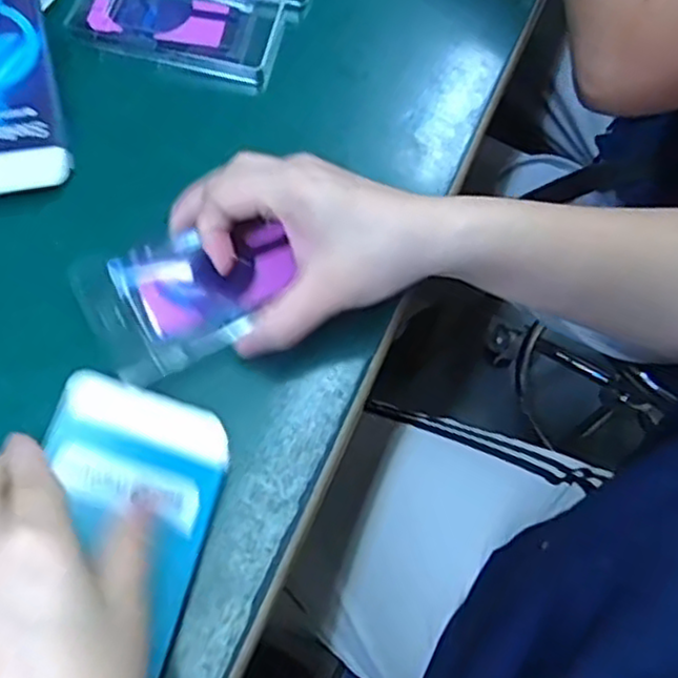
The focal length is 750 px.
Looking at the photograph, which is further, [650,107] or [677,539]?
[650,107]

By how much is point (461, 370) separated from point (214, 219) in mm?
731

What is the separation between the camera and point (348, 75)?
0.475 m

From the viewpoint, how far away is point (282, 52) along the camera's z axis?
1.599 feet

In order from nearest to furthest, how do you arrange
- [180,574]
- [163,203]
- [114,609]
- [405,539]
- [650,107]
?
1. [114,609]
2. [180,574]
3. [163,203]
4. [650,107]
5. [405,539]

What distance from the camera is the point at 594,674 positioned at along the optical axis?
0.284 meters

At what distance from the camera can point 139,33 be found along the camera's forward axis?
1.502ft

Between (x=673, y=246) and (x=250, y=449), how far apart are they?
0.770ft

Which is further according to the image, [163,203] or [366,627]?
[366,627]

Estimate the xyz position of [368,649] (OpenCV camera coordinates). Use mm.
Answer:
(20, 222, 548)

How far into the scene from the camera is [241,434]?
357 millimetres

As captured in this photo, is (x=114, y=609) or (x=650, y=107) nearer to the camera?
(x=114, y=609)

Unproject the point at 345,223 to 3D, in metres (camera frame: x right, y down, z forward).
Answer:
(0.003, -0.054, 0.346)

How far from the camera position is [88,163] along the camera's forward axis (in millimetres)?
415

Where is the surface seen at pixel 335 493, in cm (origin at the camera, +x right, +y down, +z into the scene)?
(-0.3, 11.4, 55.8)

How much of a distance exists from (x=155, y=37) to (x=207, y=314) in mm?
205

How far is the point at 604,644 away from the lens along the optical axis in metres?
0.284

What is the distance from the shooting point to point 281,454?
1.169 ft

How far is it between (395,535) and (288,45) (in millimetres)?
348

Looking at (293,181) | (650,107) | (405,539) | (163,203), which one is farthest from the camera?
(405,539)

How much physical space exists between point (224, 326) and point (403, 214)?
103 mm

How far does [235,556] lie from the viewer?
13.11 inches
